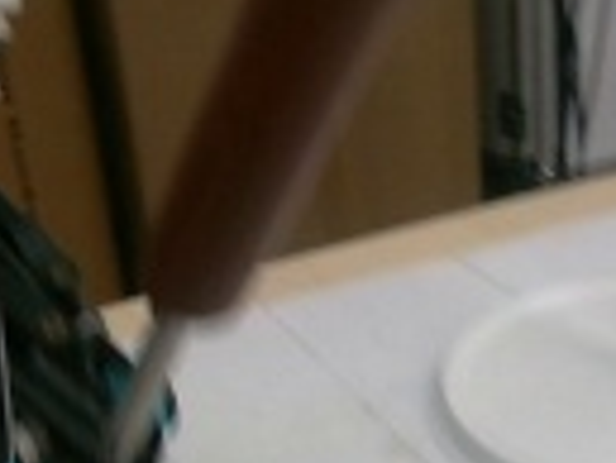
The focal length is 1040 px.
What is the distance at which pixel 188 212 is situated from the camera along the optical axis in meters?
0.149

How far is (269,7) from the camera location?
0.430 ft

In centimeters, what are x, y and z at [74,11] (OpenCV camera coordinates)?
(-41.8, -39.0, 184.3)

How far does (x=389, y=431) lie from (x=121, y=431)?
319mm

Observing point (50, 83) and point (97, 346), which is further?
point (50, 83)

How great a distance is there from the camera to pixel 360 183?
211.5cm

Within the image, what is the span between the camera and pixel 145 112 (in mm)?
1865

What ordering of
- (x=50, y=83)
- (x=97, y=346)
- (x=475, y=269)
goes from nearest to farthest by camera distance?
(x=97, y=346) → (x=475, y=269) → (x=50, y=83)

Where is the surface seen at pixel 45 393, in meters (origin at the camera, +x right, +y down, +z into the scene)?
(-0.050, 0.031, 0.196)

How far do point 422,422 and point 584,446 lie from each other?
7.9 cm

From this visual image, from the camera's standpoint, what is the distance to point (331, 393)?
1.709 feet

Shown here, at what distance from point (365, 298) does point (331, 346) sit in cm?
6.0

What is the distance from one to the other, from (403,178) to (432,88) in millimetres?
193

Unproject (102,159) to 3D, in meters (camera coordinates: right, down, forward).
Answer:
(-0.385, -0.133, 1.930)

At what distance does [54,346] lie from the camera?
0.225 m

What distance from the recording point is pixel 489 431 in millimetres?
454

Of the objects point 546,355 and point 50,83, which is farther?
point 50,83

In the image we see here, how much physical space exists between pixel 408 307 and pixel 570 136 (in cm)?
109.3

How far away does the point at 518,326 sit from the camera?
54.4 cm

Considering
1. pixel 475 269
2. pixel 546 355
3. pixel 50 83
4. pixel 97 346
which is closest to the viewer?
pixel 97 346

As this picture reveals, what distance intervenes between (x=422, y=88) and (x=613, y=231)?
1477 millimetres

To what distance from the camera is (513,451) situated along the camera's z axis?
44.0 cm

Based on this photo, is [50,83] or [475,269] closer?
[475,269]
